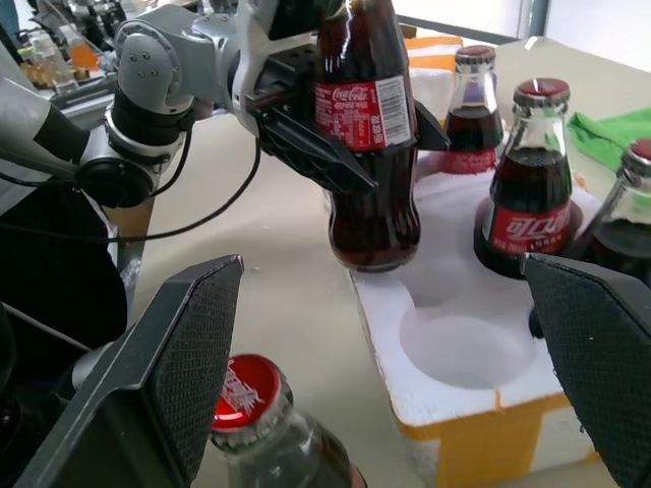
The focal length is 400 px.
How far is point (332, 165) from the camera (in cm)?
19.8
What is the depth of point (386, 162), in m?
0.208
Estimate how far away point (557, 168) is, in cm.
23.0
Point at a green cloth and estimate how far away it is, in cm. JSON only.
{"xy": [604, 139], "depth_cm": 47.0}
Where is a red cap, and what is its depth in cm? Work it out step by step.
Pixel: (251, 383)
Edge pixels: (239, 428), (260, 356)
Size in the image = √((260 - 239)² + (428 - 356)²) = 75 px
True size ≈ 2.3 cm
Distance from the camera = focal length · true size / size in the image = 400 · 2.3 / 75 = 12.3 cm
